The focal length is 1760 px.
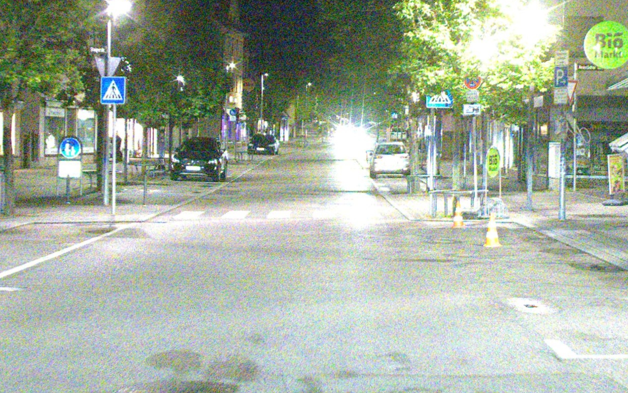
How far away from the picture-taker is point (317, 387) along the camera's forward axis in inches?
448

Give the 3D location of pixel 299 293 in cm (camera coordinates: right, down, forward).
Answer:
(-15, 104, 1878)

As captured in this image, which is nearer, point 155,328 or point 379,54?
point 155,328

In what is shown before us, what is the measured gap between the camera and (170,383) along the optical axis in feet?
38.5

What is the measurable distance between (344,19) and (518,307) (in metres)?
37.2

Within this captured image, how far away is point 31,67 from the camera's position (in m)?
36.6

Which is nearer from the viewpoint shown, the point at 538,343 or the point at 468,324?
the point at 538,343

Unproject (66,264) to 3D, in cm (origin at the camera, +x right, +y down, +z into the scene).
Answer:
(-326, 89, 2321)

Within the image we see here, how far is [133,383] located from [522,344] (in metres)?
3.62

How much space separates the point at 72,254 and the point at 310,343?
12.0 meters

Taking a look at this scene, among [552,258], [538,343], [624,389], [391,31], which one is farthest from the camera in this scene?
[391,31]

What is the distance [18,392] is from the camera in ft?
36.5

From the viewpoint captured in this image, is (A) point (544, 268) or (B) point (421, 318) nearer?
(B) point (421, 318)

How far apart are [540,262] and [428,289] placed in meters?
4.52

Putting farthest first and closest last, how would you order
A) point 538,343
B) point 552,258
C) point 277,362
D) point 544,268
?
1. point 552,258
2. point 544,268
3. point 538,343
4. point 277,362

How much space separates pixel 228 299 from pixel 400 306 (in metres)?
1.93

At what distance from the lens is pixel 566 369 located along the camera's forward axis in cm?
1242

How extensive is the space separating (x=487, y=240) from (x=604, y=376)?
16.7m

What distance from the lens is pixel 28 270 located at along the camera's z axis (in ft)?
72.2

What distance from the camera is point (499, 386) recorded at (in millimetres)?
11341

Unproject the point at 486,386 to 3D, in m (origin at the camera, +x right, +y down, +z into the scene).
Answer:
(1.12, 1.22, 11.33)

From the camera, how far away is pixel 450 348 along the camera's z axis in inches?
539

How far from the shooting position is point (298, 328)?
15197mm
